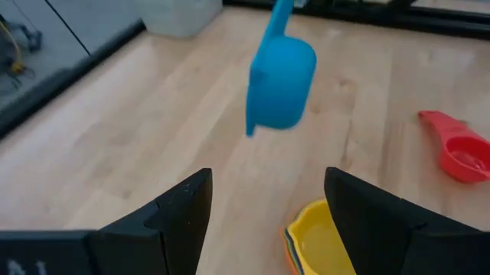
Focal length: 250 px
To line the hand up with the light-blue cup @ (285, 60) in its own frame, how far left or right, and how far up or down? It's 12 millimeters to the right and 49 millimeters up.
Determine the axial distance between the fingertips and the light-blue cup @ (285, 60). 56 millimeters forward.
